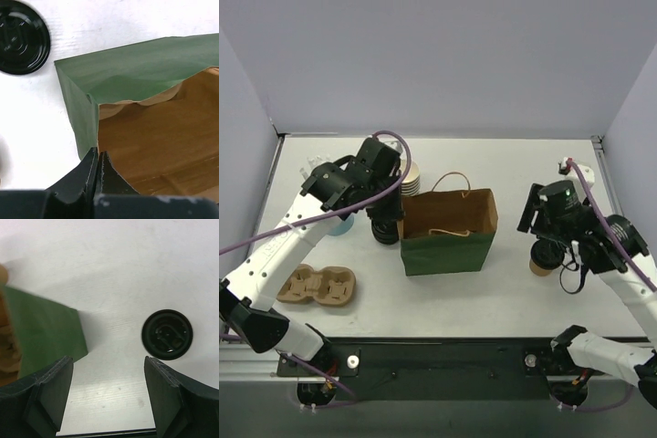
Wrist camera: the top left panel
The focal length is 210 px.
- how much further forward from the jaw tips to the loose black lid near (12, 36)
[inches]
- approximately 7.2 in
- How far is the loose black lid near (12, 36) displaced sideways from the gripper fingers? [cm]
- left by 12.0 cm
